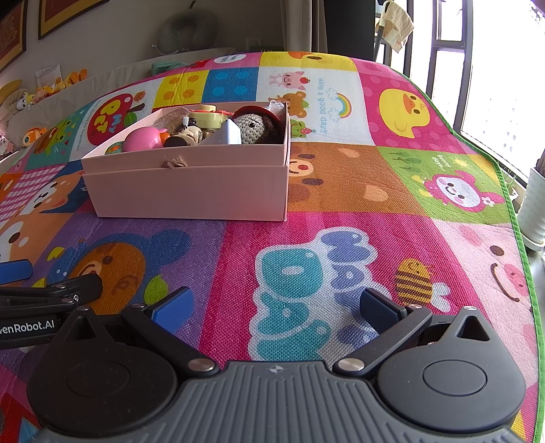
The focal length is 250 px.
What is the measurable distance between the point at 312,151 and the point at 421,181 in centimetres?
15.9

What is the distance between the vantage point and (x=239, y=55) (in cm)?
47.0

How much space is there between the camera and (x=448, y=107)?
204.8cm

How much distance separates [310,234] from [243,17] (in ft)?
4.307

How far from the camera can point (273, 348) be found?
12.9 centimetres

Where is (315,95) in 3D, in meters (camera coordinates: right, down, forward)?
(0.071, -0.241, 0.407)

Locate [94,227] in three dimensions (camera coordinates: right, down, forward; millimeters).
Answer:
(-184, -2, 210)

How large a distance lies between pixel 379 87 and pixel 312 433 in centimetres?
53.3

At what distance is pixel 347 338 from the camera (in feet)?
0.434

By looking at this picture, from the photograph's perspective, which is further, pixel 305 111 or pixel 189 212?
pixel 305 111

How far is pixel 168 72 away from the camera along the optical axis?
447 mm

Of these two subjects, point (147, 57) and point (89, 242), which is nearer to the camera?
point (89, 242)

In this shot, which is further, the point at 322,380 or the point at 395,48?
the point at 395,48

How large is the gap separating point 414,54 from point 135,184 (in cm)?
373.4

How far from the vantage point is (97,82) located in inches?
35.51

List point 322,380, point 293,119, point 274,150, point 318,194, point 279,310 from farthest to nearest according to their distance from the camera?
point 293,119, point 318,194, point 274,150, point 279,310, point 322,380

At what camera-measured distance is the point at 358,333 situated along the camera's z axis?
0.440ft

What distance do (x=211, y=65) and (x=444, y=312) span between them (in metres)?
0.559

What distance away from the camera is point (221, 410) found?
41 mm

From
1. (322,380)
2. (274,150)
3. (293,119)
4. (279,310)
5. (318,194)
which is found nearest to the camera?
(322,380)

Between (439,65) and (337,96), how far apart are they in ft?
9.441

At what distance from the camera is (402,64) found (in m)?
2.711

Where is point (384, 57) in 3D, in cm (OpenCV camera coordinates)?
(146.6, -233.9, 264.0)
